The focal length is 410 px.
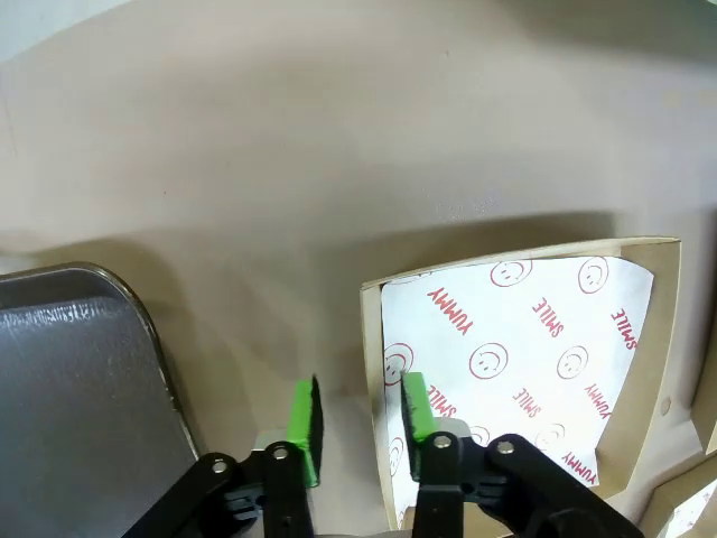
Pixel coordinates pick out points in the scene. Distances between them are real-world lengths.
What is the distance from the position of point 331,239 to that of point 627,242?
119mm

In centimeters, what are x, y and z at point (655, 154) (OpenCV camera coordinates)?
(13.8, -5.5, 14.5)

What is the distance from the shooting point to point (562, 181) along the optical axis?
14.7cm

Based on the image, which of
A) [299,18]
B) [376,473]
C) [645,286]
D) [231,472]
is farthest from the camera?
[376,473]

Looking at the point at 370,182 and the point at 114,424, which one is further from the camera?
the point at 114,424

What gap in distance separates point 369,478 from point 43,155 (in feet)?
0.699

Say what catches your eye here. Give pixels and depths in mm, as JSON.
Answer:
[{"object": "paper-lined box", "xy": [666, 325], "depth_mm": 142}]

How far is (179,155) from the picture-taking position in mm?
138

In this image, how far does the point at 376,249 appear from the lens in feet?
0.495

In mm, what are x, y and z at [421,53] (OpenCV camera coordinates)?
(24, -81, 132)

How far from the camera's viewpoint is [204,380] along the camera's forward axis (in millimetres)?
163

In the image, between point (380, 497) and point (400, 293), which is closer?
point (400, 293)

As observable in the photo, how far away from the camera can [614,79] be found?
0.136 metres

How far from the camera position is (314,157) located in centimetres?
14.1

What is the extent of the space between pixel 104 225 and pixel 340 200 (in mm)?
97

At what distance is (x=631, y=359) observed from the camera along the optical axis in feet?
0.539

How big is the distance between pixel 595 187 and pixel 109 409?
245mm

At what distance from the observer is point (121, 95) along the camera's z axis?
130 millimetres
